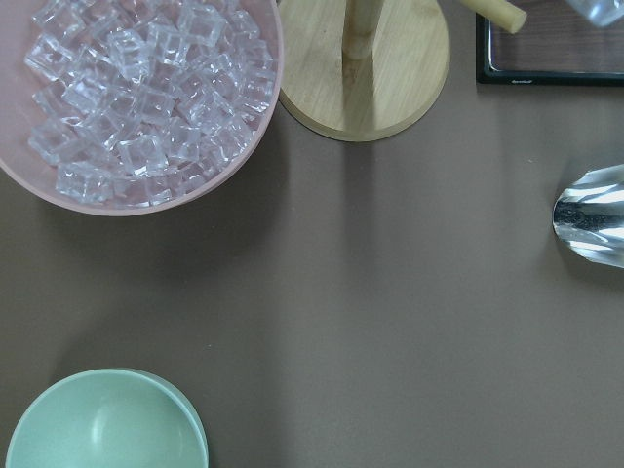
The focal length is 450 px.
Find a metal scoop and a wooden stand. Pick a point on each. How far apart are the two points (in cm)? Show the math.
Metal scoop: pixel (591, 227), depth ≈ 35.2 cm
Wooden stand: pixel (363, 93), depth ≈ 36.3 cm
Gap across the image ≈ 20.8 cm
Depth gap = 36.3 − 35.2 = 1.1 cm
Straight-line distance = √(gap across the image² + depth gap²) = √(20.8² + 1.1²) = 20.8 cm
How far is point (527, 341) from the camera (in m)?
0.363
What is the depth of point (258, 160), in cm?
37.1
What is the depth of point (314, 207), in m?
0.369
